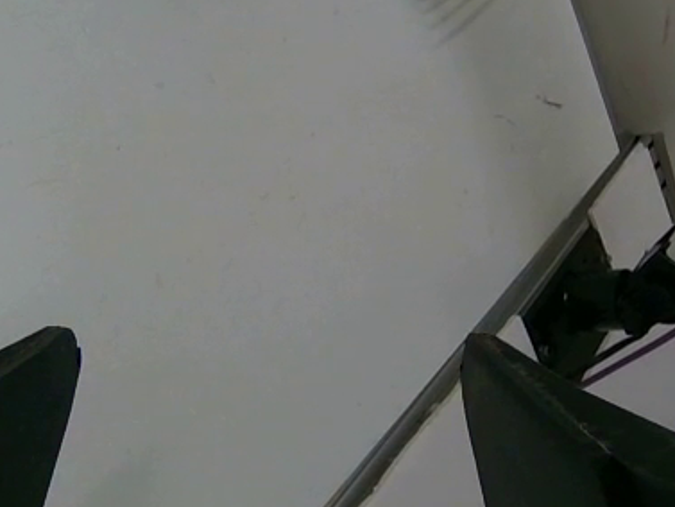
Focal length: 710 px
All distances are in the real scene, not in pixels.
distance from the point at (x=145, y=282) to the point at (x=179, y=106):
11.3cm
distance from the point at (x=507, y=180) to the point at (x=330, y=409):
31.7cm
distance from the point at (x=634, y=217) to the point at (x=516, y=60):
28.7cm
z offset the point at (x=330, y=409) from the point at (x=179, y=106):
6.8cm
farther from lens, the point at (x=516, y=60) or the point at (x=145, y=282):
the point at (x=516, y=60)
